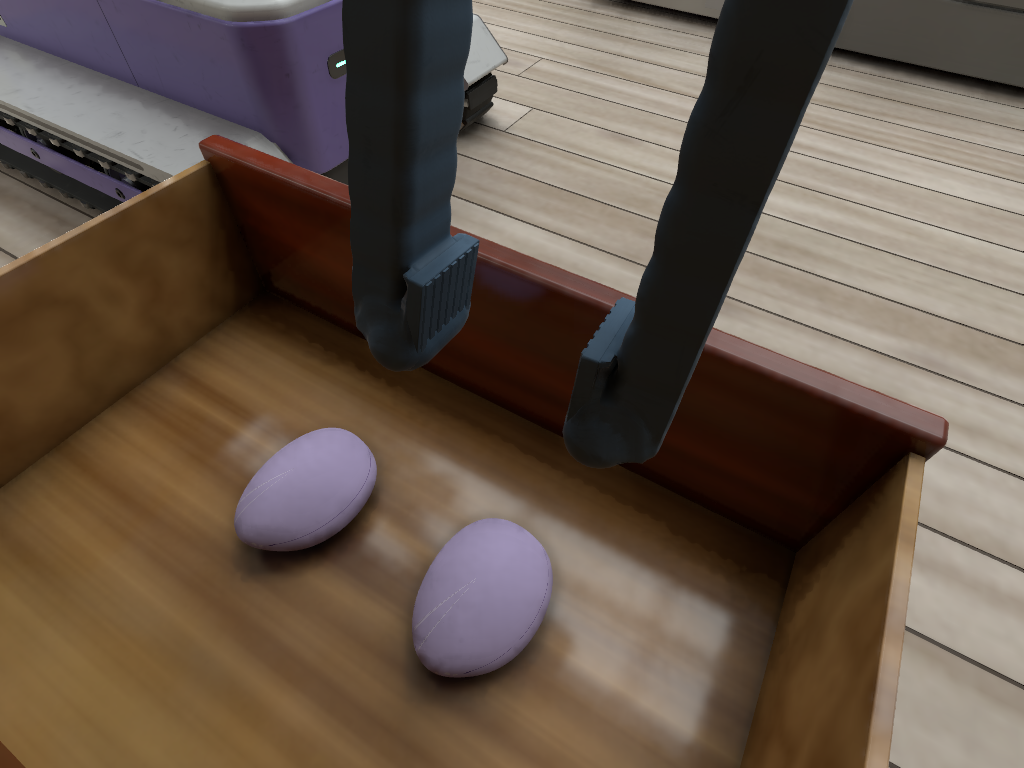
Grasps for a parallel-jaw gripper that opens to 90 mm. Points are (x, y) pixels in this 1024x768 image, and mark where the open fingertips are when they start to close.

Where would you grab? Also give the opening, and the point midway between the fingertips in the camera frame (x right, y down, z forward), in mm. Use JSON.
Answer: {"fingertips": [[418, 561], [551, 649]], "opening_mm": 89, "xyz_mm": [-17, 123, 304]}

